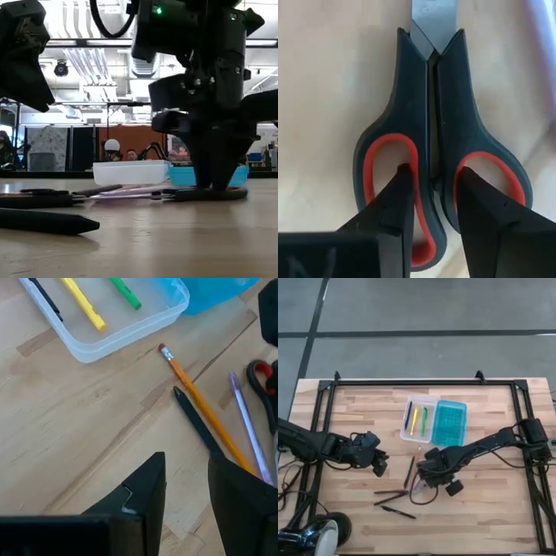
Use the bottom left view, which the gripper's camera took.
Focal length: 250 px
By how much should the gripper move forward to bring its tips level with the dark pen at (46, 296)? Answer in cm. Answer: 17.5 cm.
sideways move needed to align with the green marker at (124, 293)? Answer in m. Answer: It comes to 0.055 m left.
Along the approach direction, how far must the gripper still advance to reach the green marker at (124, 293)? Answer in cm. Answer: That'd be 20.9 cm.
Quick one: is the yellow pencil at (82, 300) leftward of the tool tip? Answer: Yes
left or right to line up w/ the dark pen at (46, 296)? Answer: Left, judging by the image.
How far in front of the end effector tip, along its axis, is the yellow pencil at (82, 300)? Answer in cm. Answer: It's 18.0 cm.
